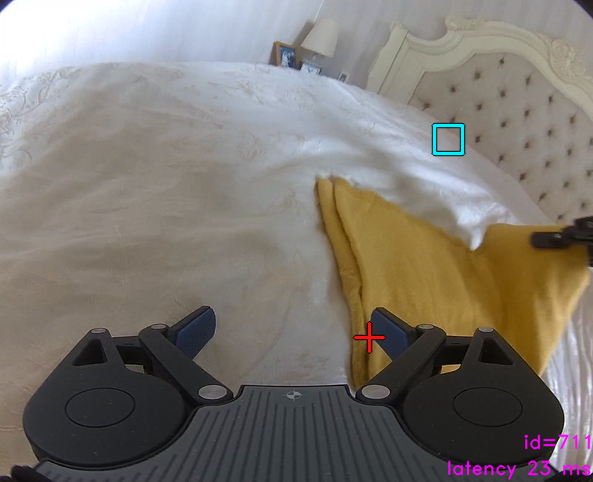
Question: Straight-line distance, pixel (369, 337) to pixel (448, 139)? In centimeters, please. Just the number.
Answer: 103.7

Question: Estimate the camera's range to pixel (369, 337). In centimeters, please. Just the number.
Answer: 17.9

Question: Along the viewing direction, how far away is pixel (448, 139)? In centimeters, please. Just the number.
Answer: 90.2

